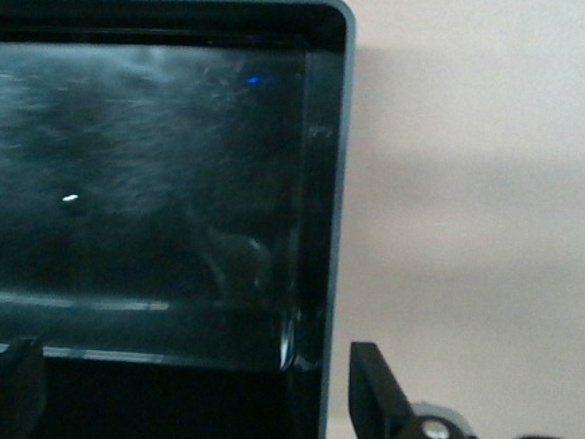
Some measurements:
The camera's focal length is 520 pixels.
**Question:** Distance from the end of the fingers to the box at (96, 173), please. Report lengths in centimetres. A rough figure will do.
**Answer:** 19 centimetres

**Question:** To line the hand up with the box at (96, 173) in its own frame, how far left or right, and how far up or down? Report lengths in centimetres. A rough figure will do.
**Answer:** 8 centimetres left / 4 centimetres up

